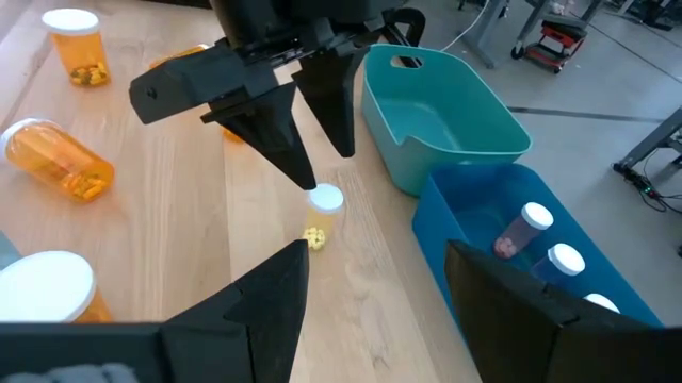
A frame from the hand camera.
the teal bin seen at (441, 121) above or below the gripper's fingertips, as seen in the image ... above
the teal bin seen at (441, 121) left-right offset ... 12.8 centimetres to the right
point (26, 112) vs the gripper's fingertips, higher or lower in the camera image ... higher
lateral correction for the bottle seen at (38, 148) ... 24.5 centimetres to the left
